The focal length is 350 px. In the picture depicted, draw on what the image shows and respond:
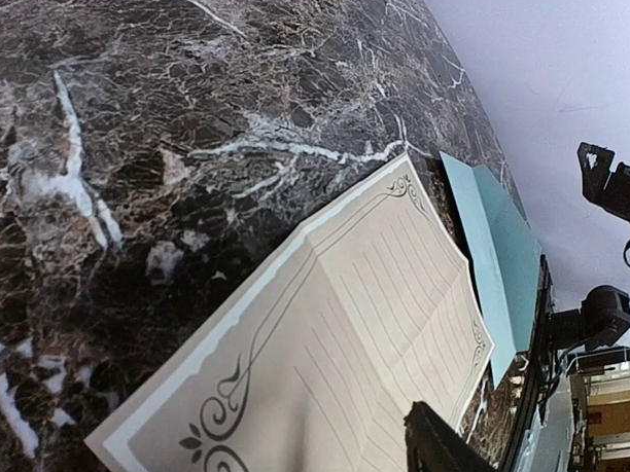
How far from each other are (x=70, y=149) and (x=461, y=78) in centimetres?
56.1

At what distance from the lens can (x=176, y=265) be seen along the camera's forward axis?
4.62 inches

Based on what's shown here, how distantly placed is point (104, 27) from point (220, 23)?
0.218 ft

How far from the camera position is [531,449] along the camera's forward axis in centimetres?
35.7

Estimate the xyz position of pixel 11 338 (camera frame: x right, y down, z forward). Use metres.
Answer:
(-0.087, 0.030, 0.072)

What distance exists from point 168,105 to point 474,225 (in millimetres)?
289

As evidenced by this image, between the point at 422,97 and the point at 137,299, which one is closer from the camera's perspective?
the point at 137,299

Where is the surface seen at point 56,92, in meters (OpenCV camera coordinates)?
(-0.092, -0.052, 0.096)

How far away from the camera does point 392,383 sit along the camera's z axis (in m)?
0.182

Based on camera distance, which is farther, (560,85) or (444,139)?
(560,85)

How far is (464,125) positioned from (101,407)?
464 millimetres

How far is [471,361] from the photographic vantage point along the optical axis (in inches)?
9.78

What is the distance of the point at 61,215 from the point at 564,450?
0.945 metres

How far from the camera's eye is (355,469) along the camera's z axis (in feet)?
0.467

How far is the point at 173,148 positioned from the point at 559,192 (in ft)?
2.316

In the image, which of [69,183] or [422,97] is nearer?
[69,183]

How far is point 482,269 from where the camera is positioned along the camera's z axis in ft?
0.985

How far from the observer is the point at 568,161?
1.803 ft

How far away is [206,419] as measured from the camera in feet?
0.340

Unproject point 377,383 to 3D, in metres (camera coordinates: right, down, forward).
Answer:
(0.033, 0.076, 0.172)

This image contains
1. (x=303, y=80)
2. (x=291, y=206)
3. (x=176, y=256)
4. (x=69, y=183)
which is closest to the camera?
(x=69, y=183)

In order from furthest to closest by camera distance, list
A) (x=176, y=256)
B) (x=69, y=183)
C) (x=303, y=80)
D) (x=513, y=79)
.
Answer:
(x=513, y=79) > (x=303, y=80) > (x=176, y=256) > (x=69, y=183)

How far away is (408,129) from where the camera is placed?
0.280 meters
